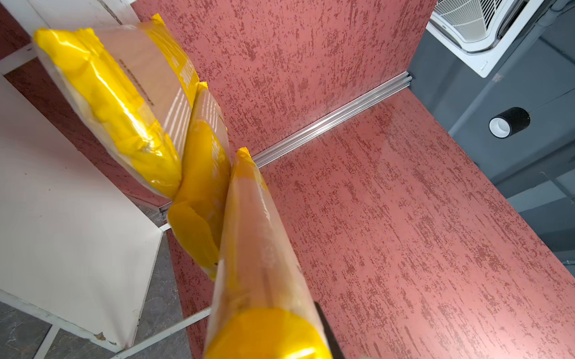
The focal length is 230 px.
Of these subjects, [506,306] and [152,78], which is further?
[506,306]

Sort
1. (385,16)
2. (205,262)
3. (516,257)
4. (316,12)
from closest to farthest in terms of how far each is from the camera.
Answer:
(205,262) → (316,12) → (385,16) → (516,257)

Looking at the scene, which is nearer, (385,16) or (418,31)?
(385,16)

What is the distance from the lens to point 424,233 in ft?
2.101

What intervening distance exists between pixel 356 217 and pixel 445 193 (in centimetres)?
25.9

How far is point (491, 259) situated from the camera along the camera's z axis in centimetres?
59.4

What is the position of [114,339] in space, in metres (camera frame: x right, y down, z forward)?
(-0.195, 0.169, 0.247)

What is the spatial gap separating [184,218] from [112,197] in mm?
303

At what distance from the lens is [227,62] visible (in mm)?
455

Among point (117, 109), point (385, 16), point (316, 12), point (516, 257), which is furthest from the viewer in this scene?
point (516, 257)

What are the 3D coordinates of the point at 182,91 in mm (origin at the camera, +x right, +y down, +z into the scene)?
(-100, -78, 217)

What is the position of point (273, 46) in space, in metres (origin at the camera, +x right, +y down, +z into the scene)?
(-0.029, -0.255, 0.474)

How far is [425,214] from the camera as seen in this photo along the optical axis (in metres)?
0.656

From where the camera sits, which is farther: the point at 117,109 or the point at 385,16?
the point at 385,16

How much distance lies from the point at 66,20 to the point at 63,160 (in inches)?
9.22

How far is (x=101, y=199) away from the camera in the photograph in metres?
0.319

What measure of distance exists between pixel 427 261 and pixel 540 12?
67.51 inches

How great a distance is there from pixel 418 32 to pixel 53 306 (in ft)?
2.879

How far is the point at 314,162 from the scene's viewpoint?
2.525 feet

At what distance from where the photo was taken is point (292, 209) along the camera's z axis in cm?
72.6

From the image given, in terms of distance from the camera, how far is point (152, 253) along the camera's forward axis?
36.7 centimetres

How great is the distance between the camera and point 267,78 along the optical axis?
1.750 ft

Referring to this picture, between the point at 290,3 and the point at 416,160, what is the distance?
54.7cm
